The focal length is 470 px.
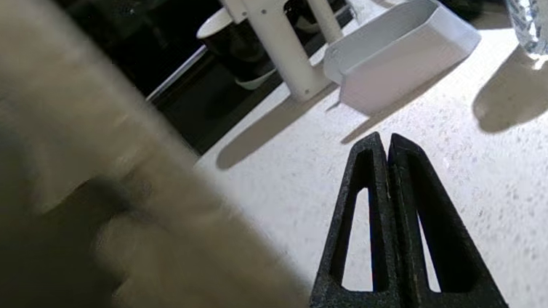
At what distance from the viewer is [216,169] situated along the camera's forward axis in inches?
23.49

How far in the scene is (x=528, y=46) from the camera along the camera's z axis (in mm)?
387

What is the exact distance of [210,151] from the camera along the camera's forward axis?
2.104 feet

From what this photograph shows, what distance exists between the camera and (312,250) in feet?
1.295

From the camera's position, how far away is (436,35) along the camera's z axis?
45.1cm

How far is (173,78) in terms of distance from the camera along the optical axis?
0.851 metres

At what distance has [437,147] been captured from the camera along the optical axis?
39.8cm

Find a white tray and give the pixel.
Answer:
[399,50]
